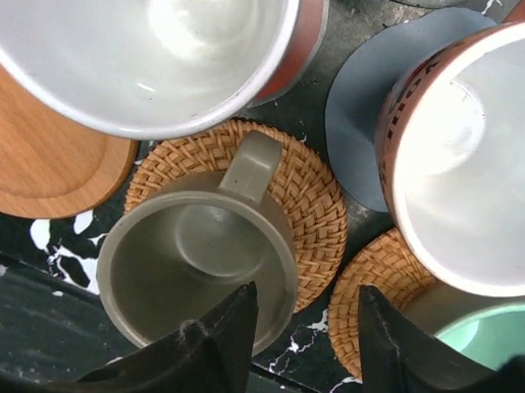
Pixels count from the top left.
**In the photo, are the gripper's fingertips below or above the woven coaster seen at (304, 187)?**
The gripper's fingertips appear below the woven coaster seen at (304, 187) in the photo.

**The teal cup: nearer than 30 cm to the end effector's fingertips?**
yes

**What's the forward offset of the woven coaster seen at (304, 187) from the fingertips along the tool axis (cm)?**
It's 6.0 cm.

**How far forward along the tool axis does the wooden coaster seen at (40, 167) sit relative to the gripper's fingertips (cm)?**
6.1 cm or so.

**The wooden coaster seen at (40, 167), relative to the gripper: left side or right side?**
I'm going with left.

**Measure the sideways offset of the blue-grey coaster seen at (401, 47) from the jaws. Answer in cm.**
Something like 3.8 cm to the right.

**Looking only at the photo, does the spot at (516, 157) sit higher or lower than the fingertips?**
The spot at (516, 157) is higher in the photo.

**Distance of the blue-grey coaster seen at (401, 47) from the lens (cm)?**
17.7 cm, roughly.

